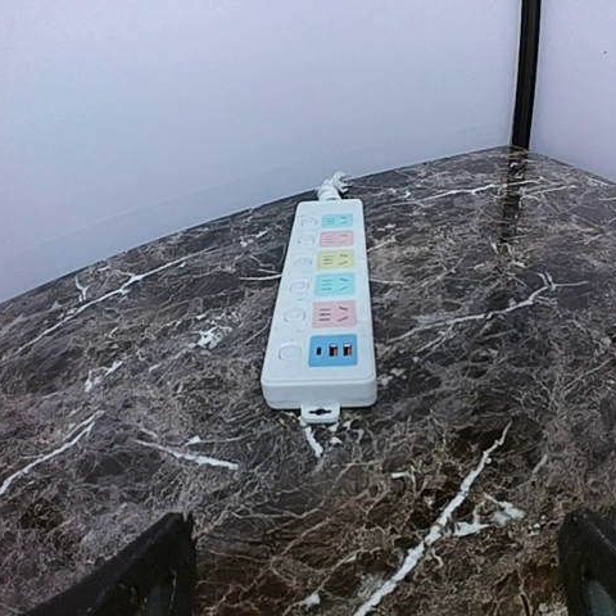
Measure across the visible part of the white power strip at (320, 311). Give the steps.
Physical size ≈ 7.7 cm
Edge pixels: (274, 314), (370, 309)
Size in pixels = √((370 - 274)² + (314 - 309)²) = 96 px
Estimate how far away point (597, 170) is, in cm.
77.8
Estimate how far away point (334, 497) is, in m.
0.25
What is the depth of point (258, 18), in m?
0.49
